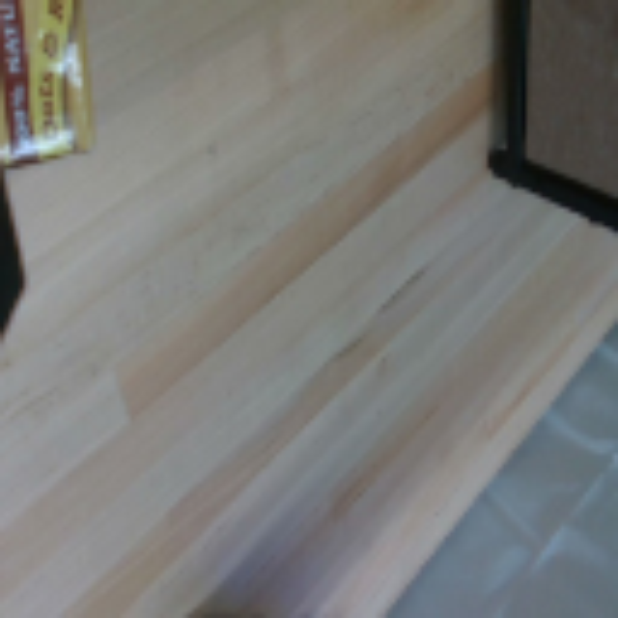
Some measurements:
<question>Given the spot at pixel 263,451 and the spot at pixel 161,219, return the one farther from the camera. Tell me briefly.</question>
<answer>The spot at pixel 263,451 is more distant.</answer>
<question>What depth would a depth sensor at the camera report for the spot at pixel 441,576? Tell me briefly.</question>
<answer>Roughly 732 mm.</answer>
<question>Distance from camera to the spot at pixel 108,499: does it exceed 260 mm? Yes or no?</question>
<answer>Yes.</answer>
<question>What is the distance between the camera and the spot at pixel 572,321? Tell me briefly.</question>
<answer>Depth: 806 mm.</answer>
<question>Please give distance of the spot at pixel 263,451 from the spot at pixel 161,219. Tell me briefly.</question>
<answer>Roughly 187 mm.</answer>
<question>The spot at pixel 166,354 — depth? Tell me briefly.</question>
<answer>449 mm, roughly.</answer>
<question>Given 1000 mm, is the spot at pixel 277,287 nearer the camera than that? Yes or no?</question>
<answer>Yes.</answer>
